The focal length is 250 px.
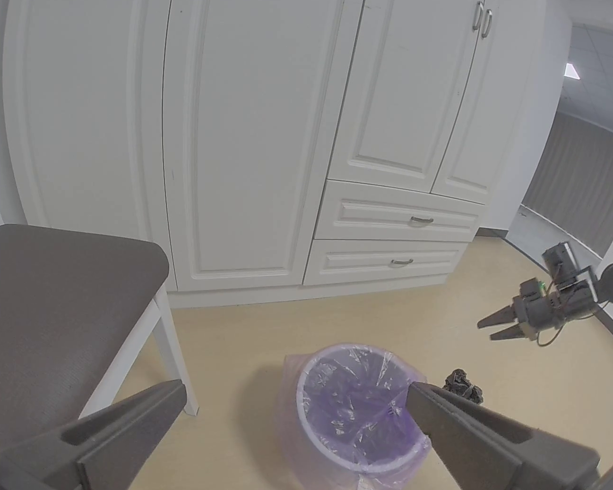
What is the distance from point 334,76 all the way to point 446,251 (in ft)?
2.791

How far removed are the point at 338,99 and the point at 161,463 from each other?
900 mm

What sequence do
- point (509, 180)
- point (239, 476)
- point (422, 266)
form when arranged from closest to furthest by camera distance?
point (239, 476)
point (422, 266)
point (509, 180)

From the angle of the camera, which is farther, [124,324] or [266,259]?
[266,259]

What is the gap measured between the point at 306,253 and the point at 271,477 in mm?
598

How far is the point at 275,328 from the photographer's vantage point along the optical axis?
74.1 centimetres

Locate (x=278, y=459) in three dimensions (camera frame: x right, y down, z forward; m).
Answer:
(-0.057, 0.453, 0.403)

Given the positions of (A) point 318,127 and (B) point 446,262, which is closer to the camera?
(A) point 318,127

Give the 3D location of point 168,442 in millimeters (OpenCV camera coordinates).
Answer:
(-298, 423, 381)

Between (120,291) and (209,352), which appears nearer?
(120,291)

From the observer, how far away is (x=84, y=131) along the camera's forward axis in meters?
0.381

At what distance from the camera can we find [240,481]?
34.8 centimetres

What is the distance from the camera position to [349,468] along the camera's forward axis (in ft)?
0.815

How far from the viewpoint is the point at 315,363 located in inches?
15.37

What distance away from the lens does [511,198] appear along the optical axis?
74.88 inches

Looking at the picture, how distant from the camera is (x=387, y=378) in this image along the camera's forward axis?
1.320 feet

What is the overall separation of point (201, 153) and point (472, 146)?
2.823ft

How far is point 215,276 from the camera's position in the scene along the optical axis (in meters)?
0.693

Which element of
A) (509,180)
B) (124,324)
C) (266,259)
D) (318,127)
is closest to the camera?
(124,324)

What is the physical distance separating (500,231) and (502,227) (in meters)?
0.053

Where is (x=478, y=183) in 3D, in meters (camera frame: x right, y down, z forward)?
(0.678, -0.253, 0.851)

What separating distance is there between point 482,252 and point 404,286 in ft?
3.811

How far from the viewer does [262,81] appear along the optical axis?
469 millimetres
